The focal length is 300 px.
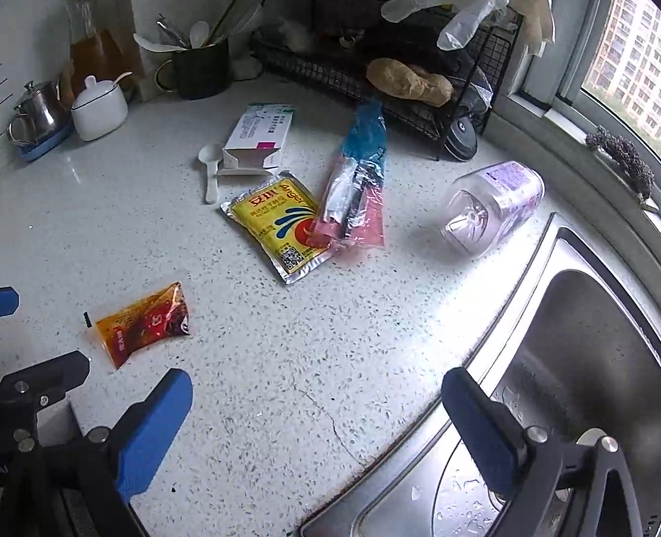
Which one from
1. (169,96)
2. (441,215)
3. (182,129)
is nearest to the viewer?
(441,215)

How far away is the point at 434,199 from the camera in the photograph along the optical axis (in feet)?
0.86

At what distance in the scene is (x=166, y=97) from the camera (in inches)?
14.45

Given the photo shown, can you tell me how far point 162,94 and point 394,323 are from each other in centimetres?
48.8

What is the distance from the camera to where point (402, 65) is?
249 mm

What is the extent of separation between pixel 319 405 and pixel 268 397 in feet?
0.10

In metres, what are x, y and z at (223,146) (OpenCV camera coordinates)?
(-0.103, -0.122, 0.263)

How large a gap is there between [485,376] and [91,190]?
403 millimetres

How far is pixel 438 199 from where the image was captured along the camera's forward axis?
0.27 metres

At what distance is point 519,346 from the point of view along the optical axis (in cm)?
19.0

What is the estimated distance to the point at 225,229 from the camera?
220 millimetres

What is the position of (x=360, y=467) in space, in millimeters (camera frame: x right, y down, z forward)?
(18, 108, 136)

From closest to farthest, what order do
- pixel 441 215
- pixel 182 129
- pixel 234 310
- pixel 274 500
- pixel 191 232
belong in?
pixel 274 500 < pixel 234 310 < pixel 191 232 < pixel 441 215 < pixel 182 129

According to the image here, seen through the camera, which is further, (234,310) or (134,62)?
(134,62)

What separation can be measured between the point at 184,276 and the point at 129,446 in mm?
156

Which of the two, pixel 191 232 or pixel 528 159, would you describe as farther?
pixel 528 159

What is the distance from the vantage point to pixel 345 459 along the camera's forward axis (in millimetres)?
138

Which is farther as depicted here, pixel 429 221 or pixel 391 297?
pixel 429 221

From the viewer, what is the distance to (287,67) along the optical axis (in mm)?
378

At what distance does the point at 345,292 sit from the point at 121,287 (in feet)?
0.55

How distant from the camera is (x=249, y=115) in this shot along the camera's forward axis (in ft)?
0.93

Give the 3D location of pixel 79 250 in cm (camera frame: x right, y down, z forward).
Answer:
(-22.3, -1.9, 19.6)

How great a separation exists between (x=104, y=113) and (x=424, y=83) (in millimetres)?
399
